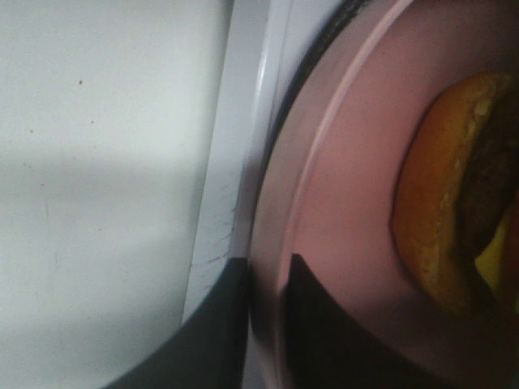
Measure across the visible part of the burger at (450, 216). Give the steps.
True size ≈ 9.8 cm
Edges: (432, 298), (482, 73)
Size in pixels = √((482 - 432)² + (298 - 73)²) = 230 px
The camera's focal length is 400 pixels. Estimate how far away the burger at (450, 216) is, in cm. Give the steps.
Depth = focal length · true size / size in pixels = 400 · 9.8 / 230 = 17.0 cm
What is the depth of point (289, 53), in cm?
14.0
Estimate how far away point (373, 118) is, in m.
0.159
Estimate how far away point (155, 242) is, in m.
0.169
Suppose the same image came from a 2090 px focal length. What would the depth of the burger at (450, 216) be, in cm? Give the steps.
Depth = focal length · true size / size in pixels = 2090 · 9.8 / 230 = 89.1 cm
